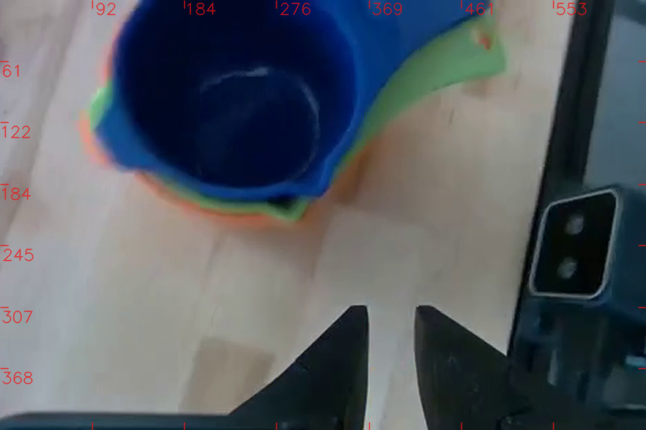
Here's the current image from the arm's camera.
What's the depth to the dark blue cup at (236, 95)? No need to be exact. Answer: 18 cm
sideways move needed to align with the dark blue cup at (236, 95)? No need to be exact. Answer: 6 cm left
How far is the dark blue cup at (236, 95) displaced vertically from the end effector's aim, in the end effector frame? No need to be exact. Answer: 5 cm up
